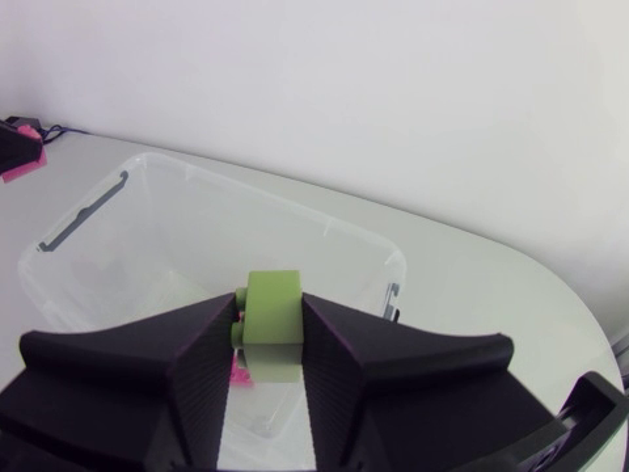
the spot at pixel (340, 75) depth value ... 40 cm
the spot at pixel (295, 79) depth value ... 42 cm
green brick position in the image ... (273, 306)
